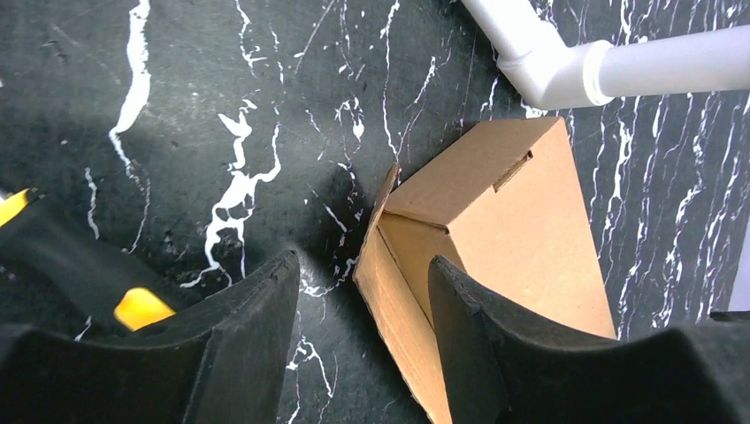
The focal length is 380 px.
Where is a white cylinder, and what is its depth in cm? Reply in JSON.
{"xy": [696, 62], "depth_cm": 16.1}
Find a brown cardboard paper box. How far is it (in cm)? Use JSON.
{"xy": [488, 209], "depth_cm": 16.5}
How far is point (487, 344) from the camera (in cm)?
7.7
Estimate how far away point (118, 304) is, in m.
0.12
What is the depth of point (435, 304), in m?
0.14
